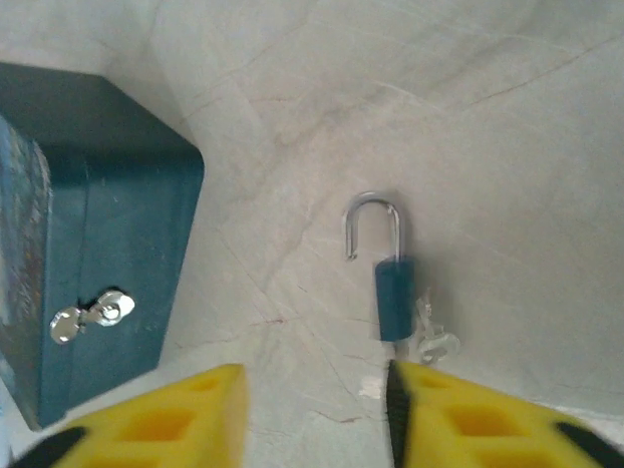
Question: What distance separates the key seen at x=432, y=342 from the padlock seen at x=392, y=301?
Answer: 0.9 inches

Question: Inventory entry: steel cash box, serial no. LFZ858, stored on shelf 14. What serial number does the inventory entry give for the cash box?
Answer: Serial no. LFZ858

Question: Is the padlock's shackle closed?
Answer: No, the shackle is open.

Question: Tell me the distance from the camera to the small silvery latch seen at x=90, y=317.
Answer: 7.7 inches

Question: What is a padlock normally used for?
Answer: It is used to fasten something shut so that others can't open it.

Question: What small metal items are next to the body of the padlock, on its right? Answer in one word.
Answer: Keys

